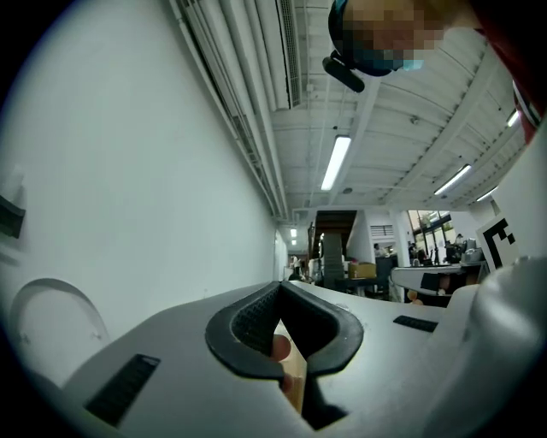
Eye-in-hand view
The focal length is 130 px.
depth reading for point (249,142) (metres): 1.50
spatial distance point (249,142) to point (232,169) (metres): 0.43
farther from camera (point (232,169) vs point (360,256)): point (360,256)
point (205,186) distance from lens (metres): 1.00
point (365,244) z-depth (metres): 2.83
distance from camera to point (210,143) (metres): 1.04
